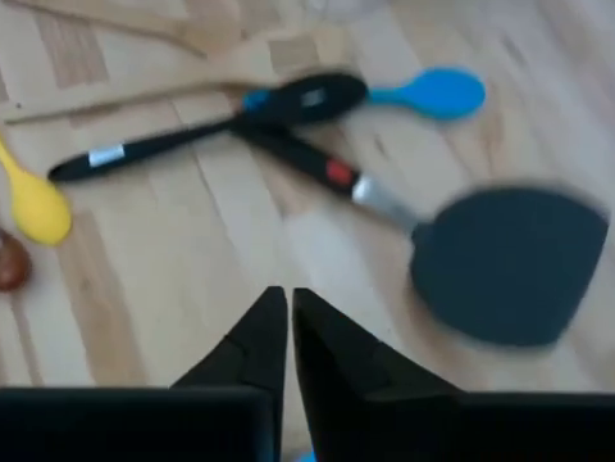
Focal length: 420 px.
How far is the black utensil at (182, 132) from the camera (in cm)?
33.7
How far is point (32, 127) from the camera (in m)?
0.361
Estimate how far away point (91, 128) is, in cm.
35.9
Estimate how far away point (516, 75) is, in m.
0.366
